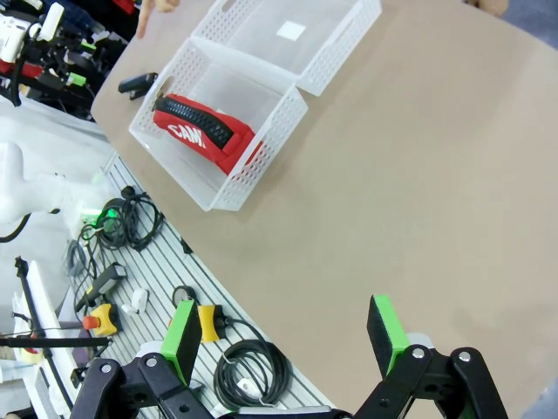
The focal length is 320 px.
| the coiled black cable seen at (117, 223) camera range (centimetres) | 81.8 |
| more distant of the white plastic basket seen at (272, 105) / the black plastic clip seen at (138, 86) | black plastic clip |
